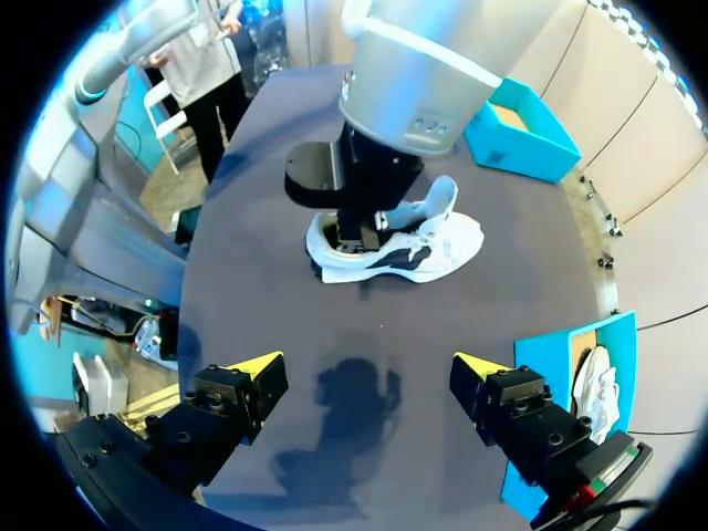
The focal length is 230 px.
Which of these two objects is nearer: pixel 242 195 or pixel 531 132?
pixel 242 195

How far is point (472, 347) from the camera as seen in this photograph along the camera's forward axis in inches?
13.99

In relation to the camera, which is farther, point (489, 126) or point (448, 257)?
point (489, 126)

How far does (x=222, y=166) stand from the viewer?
457 mm

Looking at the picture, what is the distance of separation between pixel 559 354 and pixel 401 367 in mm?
350

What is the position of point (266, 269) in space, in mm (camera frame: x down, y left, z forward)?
(-5, 182, 383)

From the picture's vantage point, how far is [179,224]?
0.848m

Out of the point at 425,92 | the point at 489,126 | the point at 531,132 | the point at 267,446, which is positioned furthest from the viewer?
the point at 531,132

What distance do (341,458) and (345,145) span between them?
16.94 inches

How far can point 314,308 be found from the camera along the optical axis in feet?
1.203

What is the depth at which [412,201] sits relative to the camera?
43.5cm

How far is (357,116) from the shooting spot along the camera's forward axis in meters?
0.128

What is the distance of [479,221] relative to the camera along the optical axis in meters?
0.430

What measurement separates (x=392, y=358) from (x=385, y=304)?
3.47 inches

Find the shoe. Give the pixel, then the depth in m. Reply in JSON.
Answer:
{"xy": [412, 248], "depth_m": 0.320}

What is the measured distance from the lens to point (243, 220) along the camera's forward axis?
1.350 feet

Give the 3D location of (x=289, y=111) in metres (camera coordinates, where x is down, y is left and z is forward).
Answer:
(-0.464, 0.231, 0.526)

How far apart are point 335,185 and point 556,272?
1.679 feet
